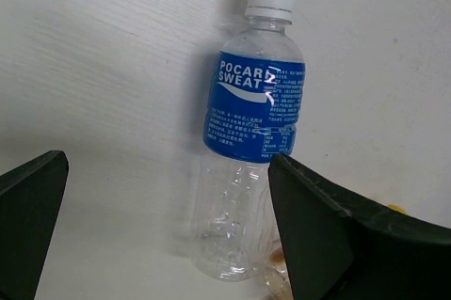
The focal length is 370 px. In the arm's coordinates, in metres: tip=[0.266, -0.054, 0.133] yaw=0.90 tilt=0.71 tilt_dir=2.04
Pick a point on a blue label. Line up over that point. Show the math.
Blue label: pixel (254, 103)
Where the gripper would land: (114, 101)
Gap right in the image ≈ 0.077 m
Gap up in the image ≈ 0.004 m
Image right, in the arm's axes = (cos(yaw), sin(yaw)) = (cos(0.90), sin(0.90)) = (0.622, 0.783)
Image up, in the arm's axes = (-sin(yaw), cos(yaw)) = (-0.783, 0.622)
Move = gap right × image right + gap up × image up = 0.077 × (0.622, 0.783) + 0.004 × (-0.783, 0.622) = (0.045, 0.063) m
Goal = tip + move = (0.266, -0.054) + (0.045, 0.063) = (0.311, 0.009) m
Distance to move = √(0.045² + 0.063²) = 0.077 m
Already lined up (within 0.02 m)? 0.077 ≥ 0.02, so no
